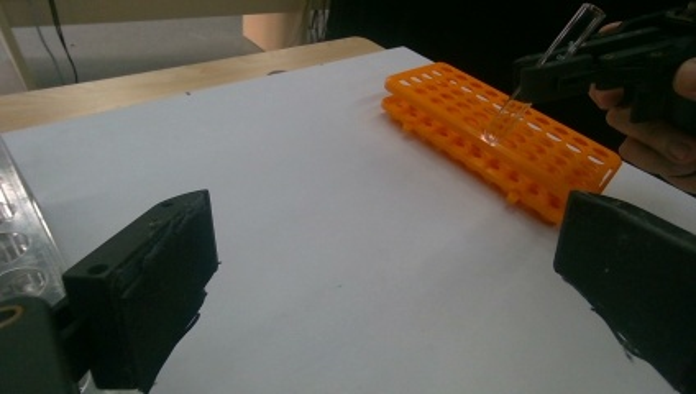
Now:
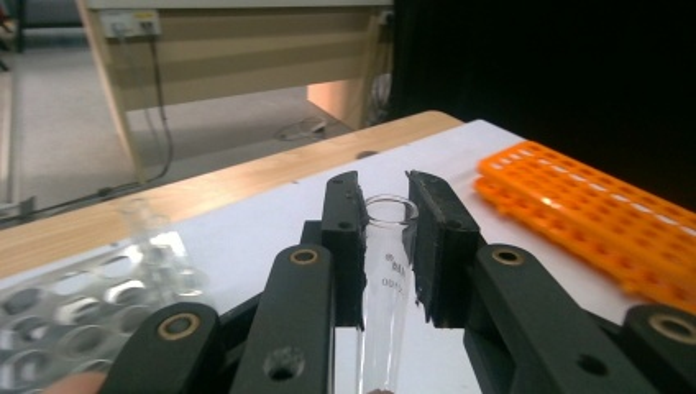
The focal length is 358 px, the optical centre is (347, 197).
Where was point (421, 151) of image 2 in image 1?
[335, 72]
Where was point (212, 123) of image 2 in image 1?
[130, 55]
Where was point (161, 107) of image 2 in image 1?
[58, 27]
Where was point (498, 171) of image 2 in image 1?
[406, 88]
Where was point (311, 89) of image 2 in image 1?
[245, 23]
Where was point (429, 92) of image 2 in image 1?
[367, 30]
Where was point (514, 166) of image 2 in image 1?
[423, 85]
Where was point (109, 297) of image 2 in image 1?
out of view
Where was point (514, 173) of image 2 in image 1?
[423, 91]
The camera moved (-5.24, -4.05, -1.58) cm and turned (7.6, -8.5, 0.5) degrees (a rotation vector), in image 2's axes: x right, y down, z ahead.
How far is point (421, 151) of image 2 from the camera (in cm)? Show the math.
Same point in image 1: (335, 72)
Lens distortion: small
Without the rotation = (335, 72) rotated by (-7.6, 8.5, -0.5) degrees = (387, 123)
Parallax in x = 387 − 421 = -34 px
Pixels from centre = 387 − 347 = 40 px
Depth = (focal length × move right − pixels from centre × move ahead) ÷ parallax = (358 × (-5.24) − 40 × (-1.58)) ÷ (-34) = (-1875.92 − (-63.2)) ÷ (-34) = -1812.72 ÷ (-34) = 53.3 cm
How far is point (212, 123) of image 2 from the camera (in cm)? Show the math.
Same point in image 1: (130, 55)
Lens distortion: small
Without the rotation = (130, 55) rotated by (-7.6, 8.5, -0.5) degrees = (203, 117)
Parallax in x = 203 − 212 = -9 px, too small to triangulate
Depth ≈ 204.3 cm
